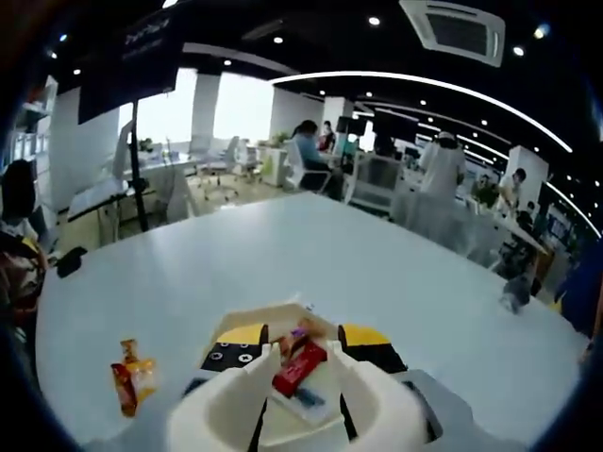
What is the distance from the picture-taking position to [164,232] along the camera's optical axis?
48.8 centimetres

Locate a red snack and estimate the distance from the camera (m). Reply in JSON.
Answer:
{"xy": [299, 367], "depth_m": 0.205}

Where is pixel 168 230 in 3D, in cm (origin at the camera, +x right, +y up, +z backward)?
(-39.6, -1.1, -50.2)

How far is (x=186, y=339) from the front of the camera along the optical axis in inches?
9.04

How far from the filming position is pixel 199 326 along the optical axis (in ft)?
0.85

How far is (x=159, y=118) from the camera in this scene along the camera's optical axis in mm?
2950

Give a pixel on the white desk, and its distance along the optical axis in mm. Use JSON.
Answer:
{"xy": [376, 273], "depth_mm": 452}

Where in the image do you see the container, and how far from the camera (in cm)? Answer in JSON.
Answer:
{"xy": [282, 315], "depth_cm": 28.6}

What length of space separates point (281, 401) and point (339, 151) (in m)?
3.92

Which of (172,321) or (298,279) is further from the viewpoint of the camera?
(298,279)

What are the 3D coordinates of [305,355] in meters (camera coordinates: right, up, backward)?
(0.004, -0.171, -0.225)

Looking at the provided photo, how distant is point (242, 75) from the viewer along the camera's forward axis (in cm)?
388.2

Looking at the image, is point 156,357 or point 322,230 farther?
point 322,230

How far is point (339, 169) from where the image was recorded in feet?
7.90

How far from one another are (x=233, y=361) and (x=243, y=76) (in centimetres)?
564.2

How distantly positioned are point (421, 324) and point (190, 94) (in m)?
5.09

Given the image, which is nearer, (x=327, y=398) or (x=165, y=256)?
(x=327, y=398)

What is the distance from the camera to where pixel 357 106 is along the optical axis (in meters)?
5.49

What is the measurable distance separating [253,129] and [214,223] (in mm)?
5053

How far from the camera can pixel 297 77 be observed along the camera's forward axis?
12.660 ft
